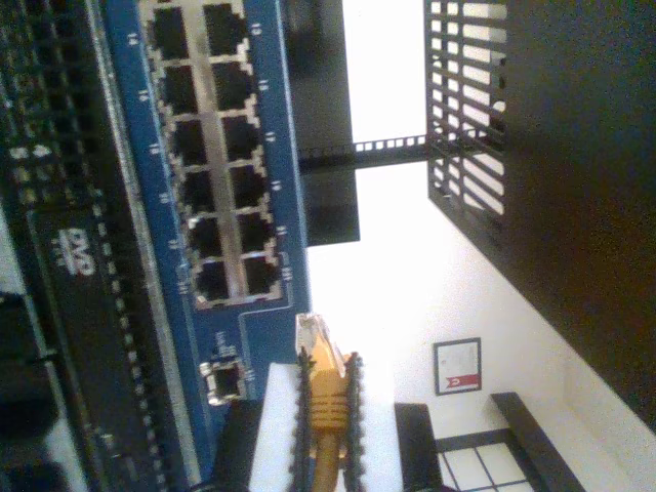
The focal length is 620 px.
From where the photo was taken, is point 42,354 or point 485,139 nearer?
point 42,354

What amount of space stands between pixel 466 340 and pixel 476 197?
124.11 inches

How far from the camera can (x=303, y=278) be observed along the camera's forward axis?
19.2 cm

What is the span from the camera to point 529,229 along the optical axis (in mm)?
394

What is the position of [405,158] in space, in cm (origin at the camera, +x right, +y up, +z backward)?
(10.1, 12.4, -90.4)

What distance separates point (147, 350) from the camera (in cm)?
18.1

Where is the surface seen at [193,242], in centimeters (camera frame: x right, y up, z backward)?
(-4.2, 0.0, -18.3)

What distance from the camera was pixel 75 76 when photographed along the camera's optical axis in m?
0.152

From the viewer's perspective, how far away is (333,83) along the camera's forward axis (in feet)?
7.396

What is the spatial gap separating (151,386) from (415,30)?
2.682 meters

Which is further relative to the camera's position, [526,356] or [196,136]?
[526,356]

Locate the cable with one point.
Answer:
[327, 395]

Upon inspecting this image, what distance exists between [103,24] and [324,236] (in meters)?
2.741

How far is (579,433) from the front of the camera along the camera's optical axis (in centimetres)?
342.3

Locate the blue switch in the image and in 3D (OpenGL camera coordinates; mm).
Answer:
[262, 155], at (-21, 25, -177)

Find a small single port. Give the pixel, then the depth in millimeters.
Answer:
(223, 379), 200 millimeters

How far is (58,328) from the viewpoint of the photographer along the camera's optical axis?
0.174 m

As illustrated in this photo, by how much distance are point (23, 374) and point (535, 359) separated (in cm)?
372.8

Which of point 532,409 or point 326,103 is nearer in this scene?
point 326,103

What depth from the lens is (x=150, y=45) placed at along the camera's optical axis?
16.1cm
